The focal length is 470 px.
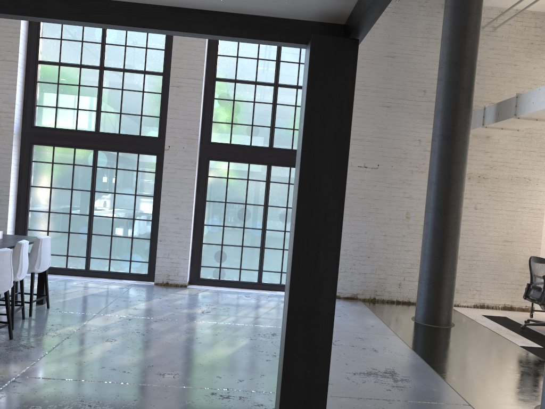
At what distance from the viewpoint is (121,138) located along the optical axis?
8116 mm

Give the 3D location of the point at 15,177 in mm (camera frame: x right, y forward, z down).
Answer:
(-4333, 7947, -575)

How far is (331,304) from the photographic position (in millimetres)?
1565

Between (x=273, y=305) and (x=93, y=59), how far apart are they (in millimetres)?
5168

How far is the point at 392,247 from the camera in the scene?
8155 mm

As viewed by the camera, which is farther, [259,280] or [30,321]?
[259,280]

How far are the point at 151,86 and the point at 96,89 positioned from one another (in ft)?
3.13

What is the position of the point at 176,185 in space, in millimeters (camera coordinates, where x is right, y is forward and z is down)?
(-1607, 7936, -440)

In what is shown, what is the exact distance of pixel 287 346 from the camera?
1564 millimetres

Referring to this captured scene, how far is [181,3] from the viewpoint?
1601mm

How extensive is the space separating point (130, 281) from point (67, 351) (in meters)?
3.61

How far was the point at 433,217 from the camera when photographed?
269 inches

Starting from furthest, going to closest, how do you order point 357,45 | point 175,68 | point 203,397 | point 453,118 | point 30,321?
point 175,68, point 453,118, point 30,321, point 203,397, point 357,45

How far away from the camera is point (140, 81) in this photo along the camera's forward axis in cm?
816

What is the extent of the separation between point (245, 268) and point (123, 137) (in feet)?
10.2

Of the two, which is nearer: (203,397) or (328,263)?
(328,263)

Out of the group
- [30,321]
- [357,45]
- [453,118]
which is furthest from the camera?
[453,118]

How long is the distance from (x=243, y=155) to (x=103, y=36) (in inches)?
123

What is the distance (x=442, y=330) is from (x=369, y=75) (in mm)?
4288

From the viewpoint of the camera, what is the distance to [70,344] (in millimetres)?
4767

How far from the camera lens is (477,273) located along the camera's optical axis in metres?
8.25

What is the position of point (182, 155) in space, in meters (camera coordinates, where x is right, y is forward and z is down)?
(-1.51, 7.92, -0.94)

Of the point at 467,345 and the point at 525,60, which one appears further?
the point at 525,60
